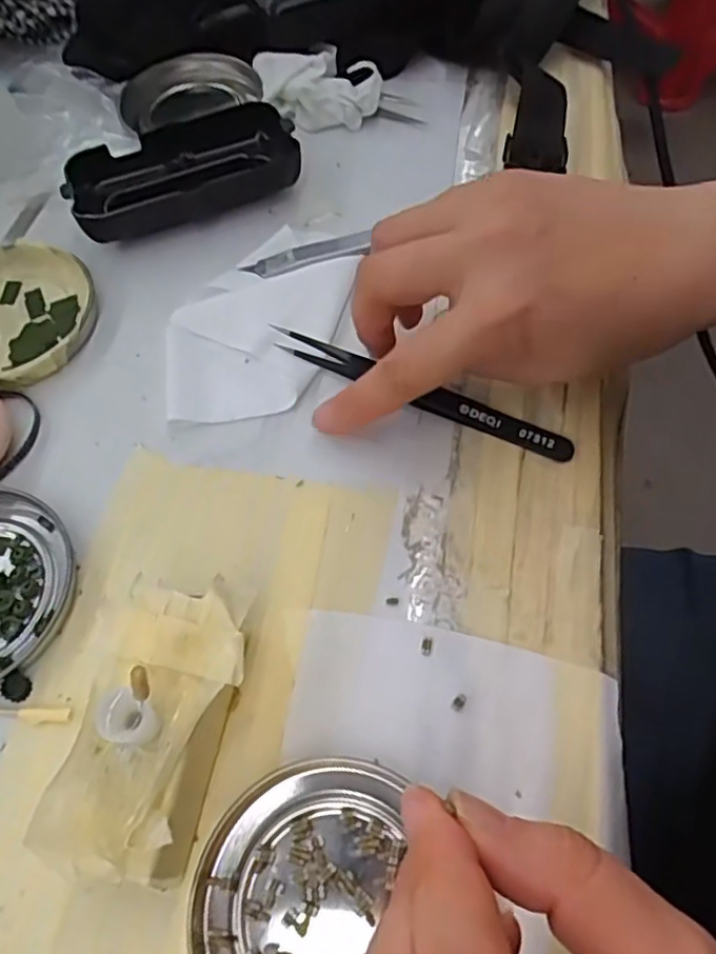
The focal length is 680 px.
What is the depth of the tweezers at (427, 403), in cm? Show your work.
Edges: (279, 344), (572, 457)
Actual size parallel to the image plane ≈ 13.0 cm
Size in the image = √((572 − 279)² + (457 − 344)²) = 314 px
Depth = focal length × actual size / size in the image = 680 × 13.0 / 314 = 28.2 cm
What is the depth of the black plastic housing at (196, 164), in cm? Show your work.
Edges: (72, 205), (297, 140)
Actual size parallel to the image plane ≈ 11.6 cm
Size in the image = √((297 − 72)² + (205 − 140)²) = 234 px
Depth = focal length × actual size / size in the image = 680 × 11.6 / 234 = 33.7 cm
